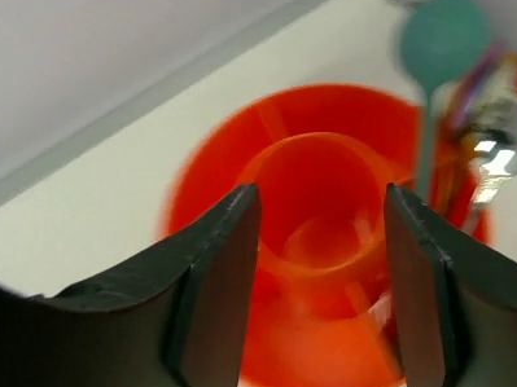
quick one: does the teal spoon at pixel (445, 36) move right or left to get to the orange container at pixel (325, 101)?
A: left
B: right
A: left
Is 3 cm forward too short, in the sense that the gripper's fingertips would stop short of the metallic spoon at pixel (505, 122)?
A: No
B: Yes
B: Yes
Is the metallic spoon at pixel (505, 122) located right or left of the gripper in the camera view?
A: right
B: left
A: right
With the orange container at pixel (325, 101) as the fixed target, is the teal spoon at pixel (445, 36) moved down or up in the image?
A: down
B: up
A: down
Relative to where the teal spoon at pixel (445, 36) is in the frame, is the metallic spoon at pixel (505, 122) up or down?
A: down
B: up
A: down
